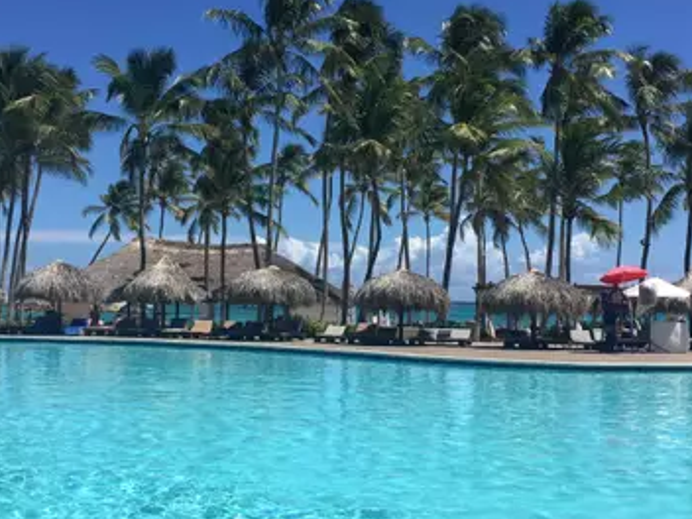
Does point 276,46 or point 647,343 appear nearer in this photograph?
point 647,343

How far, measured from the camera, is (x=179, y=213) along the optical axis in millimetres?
51380

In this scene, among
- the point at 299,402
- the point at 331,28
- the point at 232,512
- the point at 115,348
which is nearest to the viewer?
the point at 232,512

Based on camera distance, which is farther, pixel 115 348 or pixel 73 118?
pixel 73 118

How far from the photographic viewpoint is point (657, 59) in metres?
36.3

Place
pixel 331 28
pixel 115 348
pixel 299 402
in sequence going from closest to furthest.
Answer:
pixel 299 402 → pixel 115 348 → pixel 331 28

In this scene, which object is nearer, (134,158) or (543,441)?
(543,441)

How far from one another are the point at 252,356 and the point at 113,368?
4916 mm

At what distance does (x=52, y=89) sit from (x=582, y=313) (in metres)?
21.7

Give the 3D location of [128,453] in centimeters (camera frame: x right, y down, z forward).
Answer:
(-237, 212, 943)

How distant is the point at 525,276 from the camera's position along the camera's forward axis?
27.0 m

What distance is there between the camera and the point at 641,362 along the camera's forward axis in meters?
19.2

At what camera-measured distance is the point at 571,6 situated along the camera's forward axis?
31.2m

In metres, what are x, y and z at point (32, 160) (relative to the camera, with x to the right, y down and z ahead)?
(-12.90, -4.09, 35.46)

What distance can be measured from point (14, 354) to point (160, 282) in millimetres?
7258

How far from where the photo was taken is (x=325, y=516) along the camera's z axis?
7.03 m

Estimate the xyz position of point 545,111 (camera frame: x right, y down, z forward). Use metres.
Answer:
(7.21, -5.37, 31.45)

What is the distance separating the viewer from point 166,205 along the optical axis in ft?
165

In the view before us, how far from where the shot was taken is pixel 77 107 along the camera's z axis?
34272mm

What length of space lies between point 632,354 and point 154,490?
17.4m

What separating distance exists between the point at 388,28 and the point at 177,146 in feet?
30.5

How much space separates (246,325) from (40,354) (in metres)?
7.13

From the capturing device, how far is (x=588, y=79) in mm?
32178
